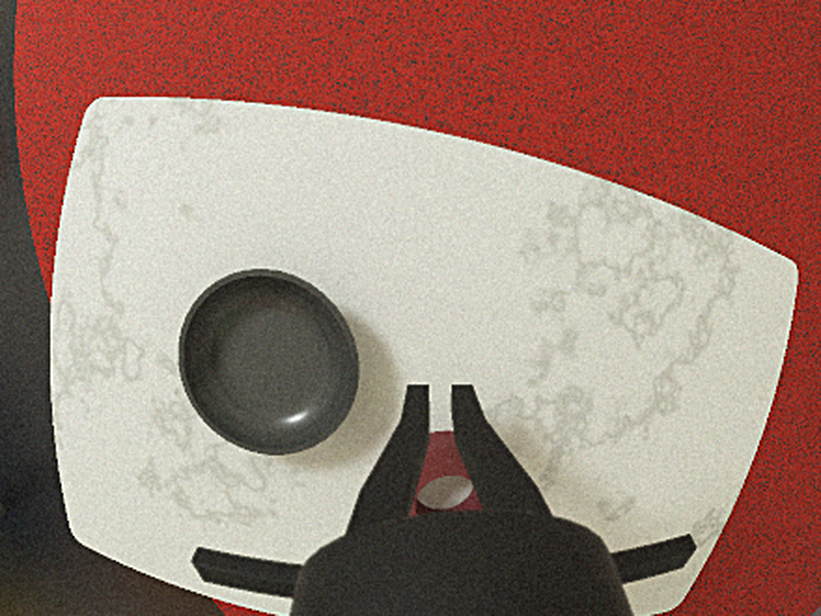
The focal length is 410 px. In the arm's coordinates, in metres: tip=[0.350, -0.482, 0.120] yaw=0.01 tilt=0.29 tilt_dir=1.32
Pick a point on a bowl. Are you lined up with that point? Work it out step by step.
Bowl: pixel (267, 361)
Going straight down, the gripper lands at: (431, 376)
Gap right in the image ≈ -0.076 m
Gap up in the image ≈ 0.009 m
Image right, in the arm's axes = (cos(yaw), sin(yaw)) = (cos(0.01), sin(0.01)) = (1.000, 0.010)
Image up, in the arm's axes = (-sin(yaw), cos(yaw)) = (-0.010, 1.000)
Move = gap right · image right + gap up · image up = -0.076 · (1.000, 0.010) + 0.009 · (-0.010, 1.000) = (-0.076, 0.008) m
Goal = tip + move = (0.350, -0.482) + (-0.076, 0.008) = (0.274, -0.474) m
Length of the move = √((-0.076)² + 0.008²) = 0.076 m
Lined up (within 0.02 m)? 0.076 ≥ 0.02, so no
